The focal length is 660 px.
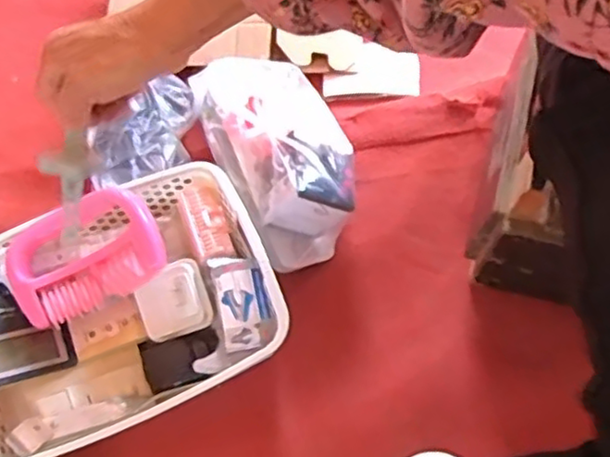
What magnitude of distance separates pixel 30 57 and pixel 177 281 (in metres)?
0.361

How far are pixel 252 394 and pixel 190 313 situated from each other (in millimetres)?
111

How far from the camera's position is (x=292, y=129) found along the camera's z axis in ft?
2.003

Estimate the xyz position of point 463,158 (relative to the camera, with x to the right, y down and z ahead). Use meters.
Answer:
(0.163, -0.072, 0.690)

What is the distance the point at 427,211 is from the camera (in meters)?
0.673

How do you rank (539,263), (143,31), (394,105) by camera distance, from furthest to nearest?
(394,105) > (539,263) > (143,31)

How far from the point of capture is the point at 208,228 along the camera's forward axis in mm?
583

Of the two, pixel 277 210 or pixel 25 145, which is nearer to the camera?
pixel 277 210

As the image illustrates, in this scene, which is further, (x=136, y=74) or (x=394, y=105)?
(x=394, y=105)

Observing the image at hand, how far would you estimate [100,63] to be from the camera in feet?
1.282

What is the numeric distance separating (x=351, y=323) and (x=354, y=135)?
19.5 centimetres

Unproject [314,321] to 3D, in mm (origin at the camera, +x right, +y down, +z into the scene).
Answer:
(9, 89, 639)

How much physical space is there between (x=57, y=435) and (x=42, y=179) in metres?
0.285

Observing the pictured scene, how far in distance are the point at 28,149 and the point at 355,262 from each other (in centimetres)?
37.4

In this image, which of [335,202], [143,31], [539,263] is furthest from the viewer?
[335,202]

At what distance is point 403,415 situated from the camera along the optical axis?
0.603 metres

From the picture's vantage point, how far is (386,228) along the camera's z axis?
668 millimetres

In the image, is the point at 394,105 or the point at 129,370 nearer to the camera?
the point at 129,370

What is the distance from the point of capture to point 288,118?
24.16 inches

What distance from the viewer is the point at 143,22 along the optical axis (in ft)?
1.285

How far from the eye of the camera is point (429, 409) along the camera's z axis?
60.5cm

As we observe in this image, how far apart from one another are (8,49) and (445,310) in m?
0.565

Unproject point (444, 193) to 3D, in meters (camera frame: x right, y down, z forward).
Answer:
(0.141, -0.035, 0.678)
